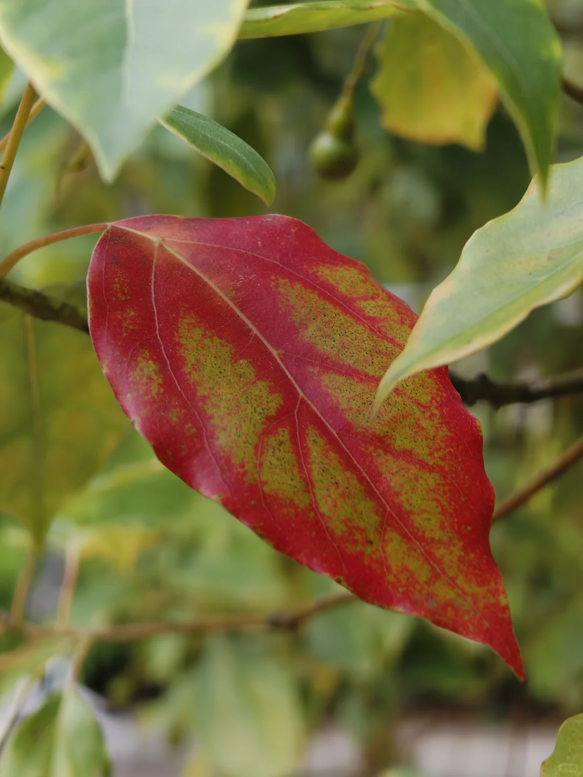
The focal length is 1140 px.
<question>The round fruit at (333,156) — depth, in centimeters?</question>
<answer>21.5 centimeters.</answer>
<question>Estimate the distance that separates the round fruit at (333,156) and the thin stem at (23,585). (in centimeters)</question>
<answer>10.5 centimeters.</answer>
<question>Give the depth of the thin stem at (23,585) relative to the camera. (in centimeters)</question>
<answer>23.0 centimeters.</answer>
